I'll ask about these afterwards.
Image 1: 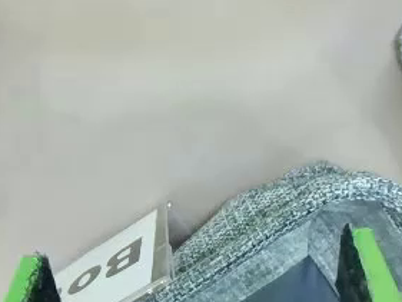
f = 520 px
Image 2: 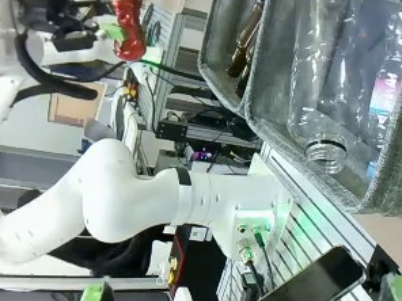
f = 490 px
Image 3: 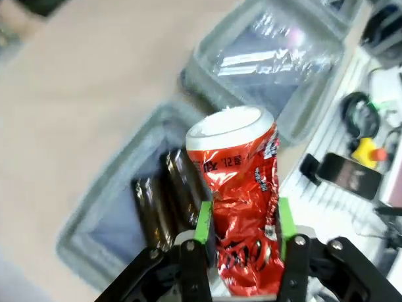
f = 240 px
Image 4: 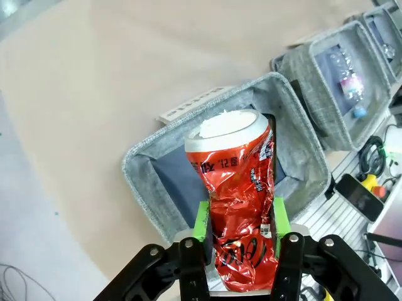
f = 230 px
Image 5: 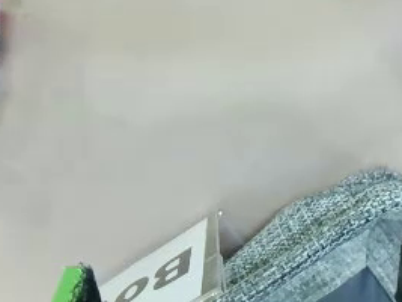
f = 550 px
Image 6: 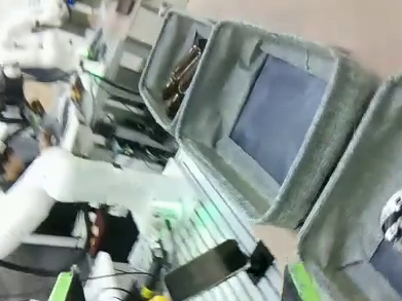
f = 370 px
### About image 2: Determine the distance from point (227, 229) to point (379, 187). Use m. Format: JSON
{"estimate_m": 0.642}

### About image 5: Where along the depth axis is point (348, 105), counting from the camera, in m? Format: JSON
{"estimate_m": 0.240}

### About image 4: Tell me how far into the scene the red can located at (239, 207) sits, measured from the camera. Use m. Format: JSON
{"estimate_m": 0.135}

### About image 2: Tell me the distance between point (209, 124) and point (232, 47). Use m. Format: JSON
{"estimate_m": 1.650}

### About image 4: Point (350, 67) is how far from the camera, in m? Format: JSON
{"estimate_m": 0.477}

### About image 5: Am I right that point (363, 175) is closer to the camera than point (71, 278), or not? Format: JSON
{"estimate": false}

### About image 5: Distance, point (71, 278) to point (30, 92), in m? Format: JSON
{"estimate_m": 0.162}

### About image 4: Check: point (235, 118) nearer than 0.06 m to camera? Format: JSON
{"estimate": false}

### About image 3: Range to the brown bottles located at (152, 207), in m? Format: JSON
{"estimate_m": 0.340}

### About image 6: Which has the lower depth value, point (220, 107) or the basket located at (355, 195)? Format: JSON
{"estimate": "basket located at (355, 195)"}

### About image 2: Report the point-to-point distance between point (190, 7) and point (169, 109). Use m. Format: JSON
{"estimate_m": 0.544}

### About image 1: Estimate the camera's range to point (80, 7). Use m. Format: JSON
{"estimate_m": 0.255}

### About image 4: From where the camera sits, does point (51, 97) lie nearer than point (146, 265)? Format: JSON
{"estimate": false}

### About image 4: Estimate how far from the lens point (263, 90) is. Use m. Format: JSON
{"estimate_m": 0.382}

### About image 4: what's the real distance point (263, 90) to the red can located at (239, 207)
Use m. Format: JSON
{"estimate_m": 0.299}

